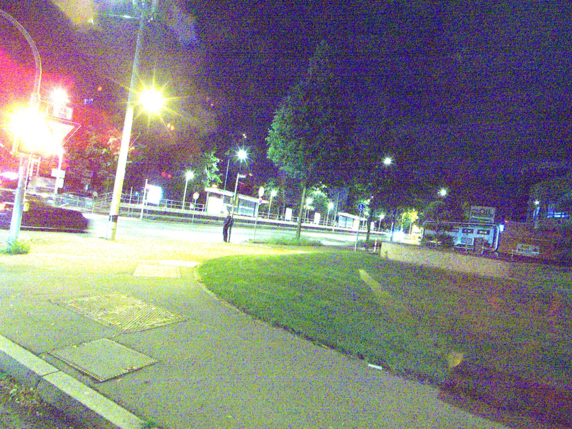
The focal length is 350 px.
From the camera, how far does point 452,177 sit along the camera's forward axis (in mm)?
59532

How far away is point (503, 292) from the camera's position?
5.95 m

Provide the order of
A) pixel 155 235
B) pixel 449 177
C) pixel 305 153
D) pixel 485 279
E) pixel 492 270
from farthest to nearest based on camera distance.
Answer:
1. pixel 449 177
2. pixel 305 153
3. pixel 155 235
4. pixel 492 270
5. pixel 485 279

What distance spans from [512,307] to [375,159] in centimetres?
3243

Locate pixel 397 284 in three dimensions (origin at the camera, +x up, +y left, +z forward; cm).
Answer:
(-121, -200, 625)

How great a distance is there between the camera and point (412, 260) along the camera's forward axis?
314 inches

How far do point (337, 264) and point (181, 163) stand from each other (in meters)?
51.0

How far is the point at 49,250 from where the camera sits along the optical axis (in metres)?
9.35

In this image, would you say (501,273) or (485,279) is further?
(501,273)

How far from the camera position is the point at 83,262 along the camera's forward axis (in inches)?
318

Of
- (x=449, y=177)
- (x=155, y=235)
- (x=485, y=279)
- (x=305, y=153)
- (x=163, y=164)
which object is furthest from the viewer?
(x=163, y=164)

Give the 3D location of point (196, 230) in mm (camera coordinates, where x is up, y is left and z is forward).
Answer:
(-1167, 6737, 26704)

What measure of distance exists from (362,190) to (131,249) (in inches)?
1132

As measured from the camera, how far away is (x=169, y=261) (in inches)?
373

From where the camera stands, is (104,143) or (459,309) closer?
(459,309)

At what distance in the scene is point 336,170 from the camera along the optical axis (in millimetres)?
24895

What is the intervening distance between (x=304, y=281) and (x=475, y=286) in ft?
10.1

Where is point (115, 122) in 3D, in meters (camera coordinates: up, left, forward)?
(11.52, 22.19, 46.74)

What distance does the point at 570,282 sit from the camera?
8.57m

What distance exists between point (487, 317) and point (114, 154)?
4896cm

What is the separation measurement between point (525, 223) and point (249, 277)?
61644 millimetres

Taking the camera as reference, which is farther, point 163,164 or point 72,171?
point 163,164

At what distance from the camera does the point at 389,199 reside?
120 ft
